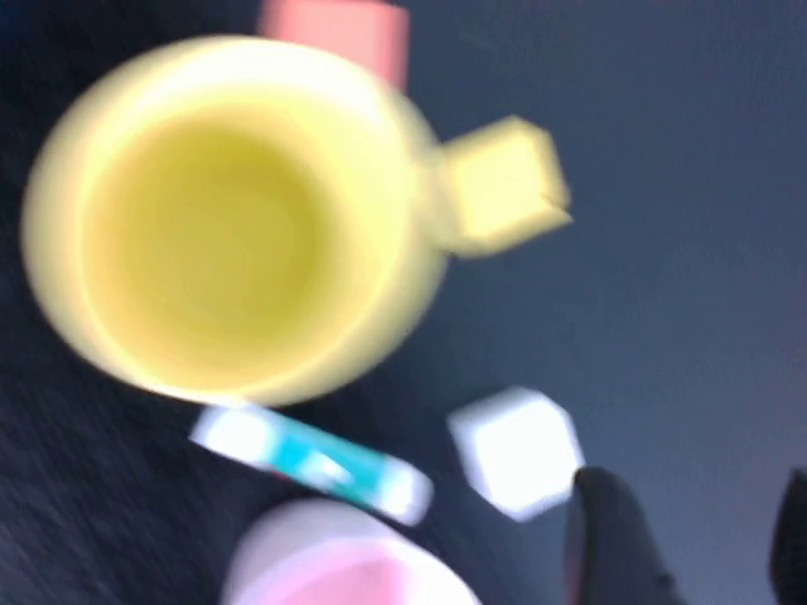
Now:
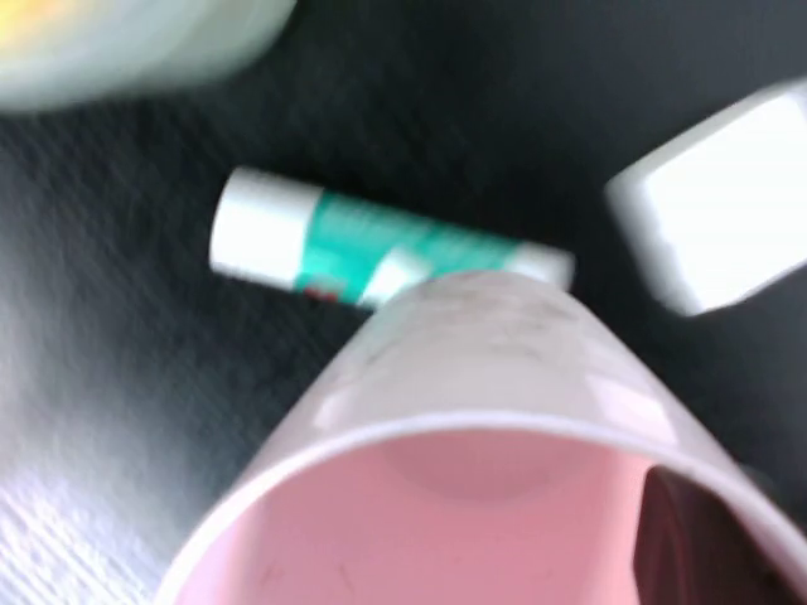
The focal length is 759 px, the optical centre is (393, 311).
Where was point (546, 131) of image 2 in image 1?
[435, 366]
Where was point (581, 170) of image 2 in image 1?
[453, 395]
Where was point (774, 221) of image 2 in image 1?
[560, 444]
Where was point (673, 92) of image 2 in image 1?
[512, 356]
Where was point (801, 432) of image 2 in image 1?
[561, 584]
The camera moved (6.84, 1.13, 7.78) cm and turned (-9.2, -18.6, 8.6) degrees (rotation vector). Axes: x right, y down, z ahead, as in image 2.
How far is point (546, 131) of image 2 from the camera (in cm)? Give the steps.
Same point in image 1: (435, 366)
Lens distortion: small
Corrected for the turn = (435, 366) rotated by (9.2, 18.6, -8.6) degrees = (695, 216)
Disparity in x = 695 - 546 = 149 px
Pixels from centre = 695 - 393 = 302 px
Depth = (focal length × move right - pixels from centre × move ahead) / disparity = (759 × 6.84 - 302 × 7.78) / 149 = (5191.56 - 2349.56) / 149 = 2842 / 149 = 19.1 cm
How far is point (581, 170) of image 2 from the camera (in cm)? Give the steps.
Same point in image 1: (453, 395)
Lens distortion: small
Corrected for the turn = (453, 395) rotated by (9.2, 18.6, -8.6) degrees = (720, 244)
Disparity in x = 720 - 581 = 139 px
Pixels from centre = 720 - 393 = 327 px
Depth = (focal length × move right - pixels from centre × move ahead) / disparity = (759 × 6.84 - 327 × 7.78) / 139 = (5191.56 - 2544.06) / 139 = 2647.5 / 139 = 19.0 cm
